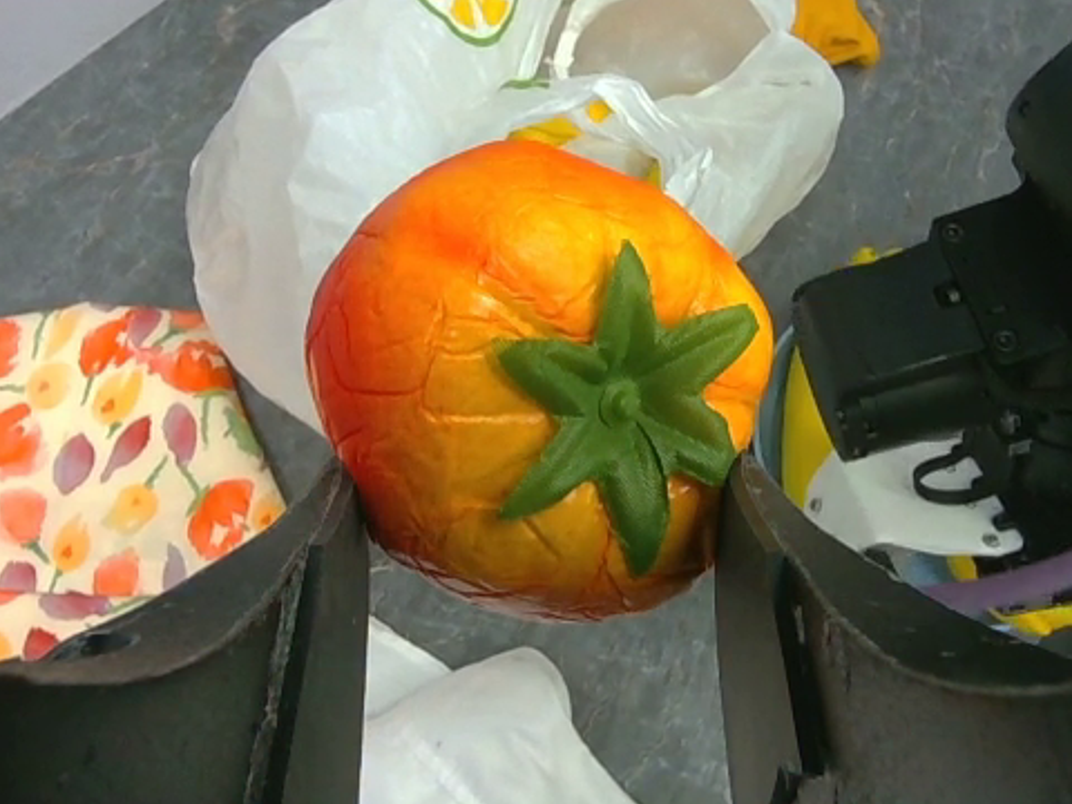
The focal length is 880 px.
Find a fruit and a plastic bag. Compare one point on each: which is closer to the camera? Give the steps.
Fruit: pixel (541, 351), depth ≈ 11.7 cm
Plastic bag: pixel (595, 1), depth ≈ 47.3 cm
Comparison: 11.7 < 47.3
Closer to the camera: fruit
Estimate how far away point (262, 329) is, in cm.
40.6
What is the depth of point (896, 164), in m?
0.583
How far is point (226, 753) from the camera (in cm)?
6.9
